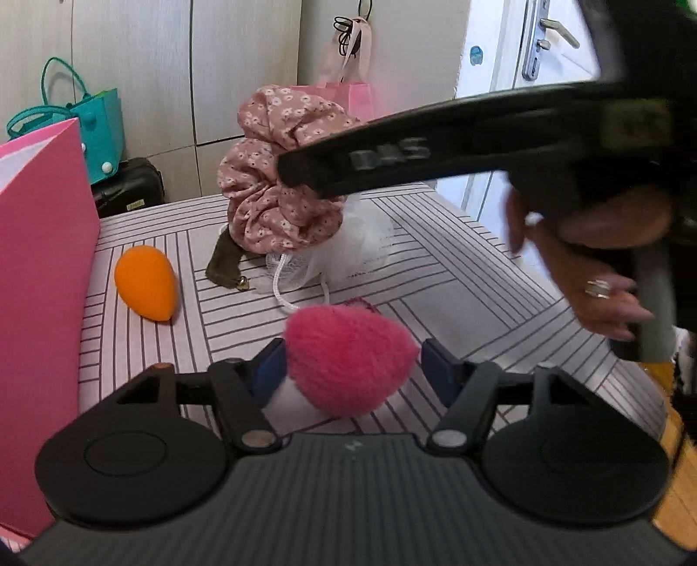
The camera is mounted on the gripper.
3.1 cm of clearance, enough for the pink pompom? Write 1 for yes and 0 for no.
0
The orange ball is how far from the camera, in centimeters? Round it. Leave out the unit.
16
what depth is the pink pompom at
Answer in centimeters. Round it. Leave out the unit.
13
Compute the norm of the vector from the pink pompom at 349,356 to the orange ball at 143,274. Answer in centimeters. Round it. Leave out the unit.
13
